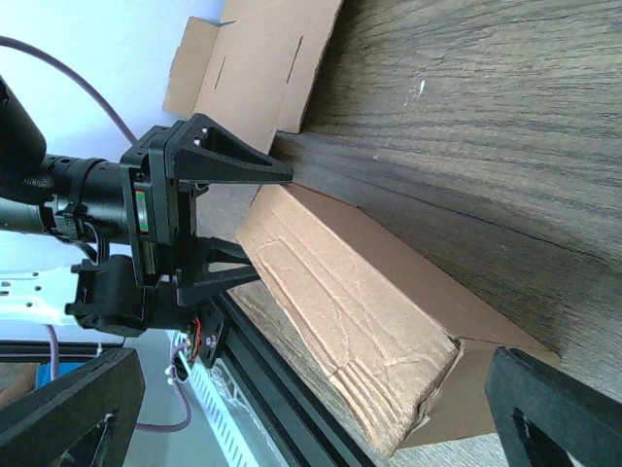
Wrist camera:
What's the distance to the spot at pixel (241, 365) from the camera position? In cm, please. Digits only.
41.9
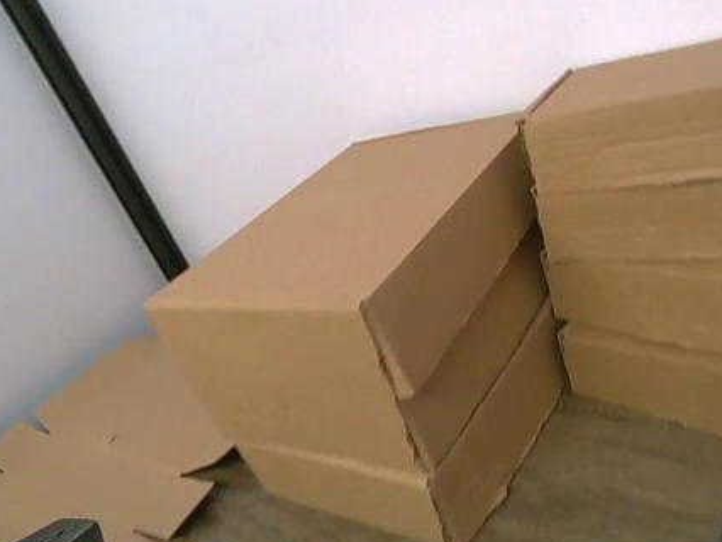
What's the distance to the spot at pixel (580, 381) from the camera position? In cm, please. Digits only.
47.3
